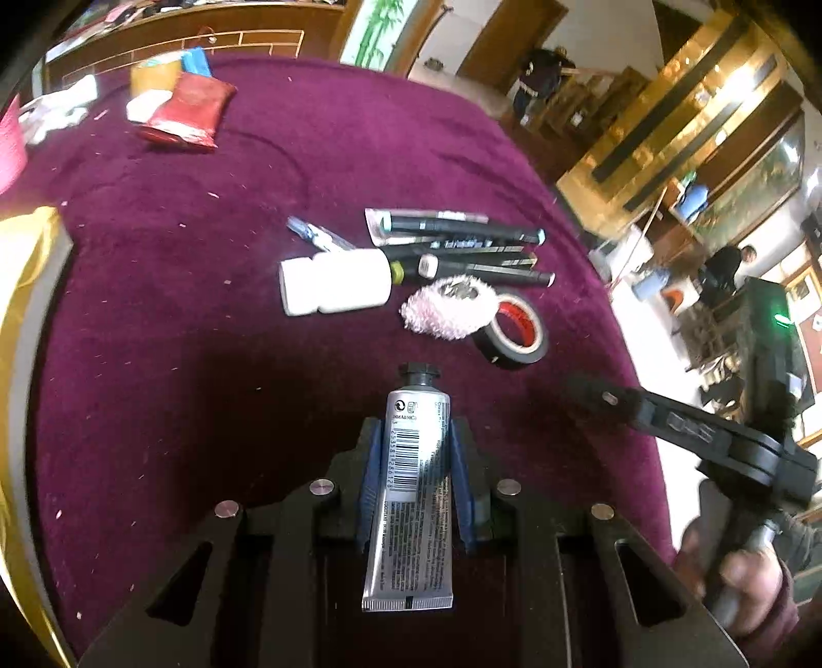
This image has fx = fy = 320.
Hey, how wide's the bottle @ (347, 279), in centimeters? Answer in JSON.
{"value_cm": 3.4}
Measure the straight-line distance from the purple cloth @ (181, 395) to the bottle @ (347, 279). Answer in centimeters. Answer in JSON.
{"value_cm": 11.1}
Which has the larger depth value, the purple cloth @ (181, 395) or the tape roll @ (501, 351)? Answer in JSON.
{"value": "tape roll"}
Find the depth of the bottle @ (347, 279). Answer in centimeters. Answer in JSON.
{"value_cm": 16.8}
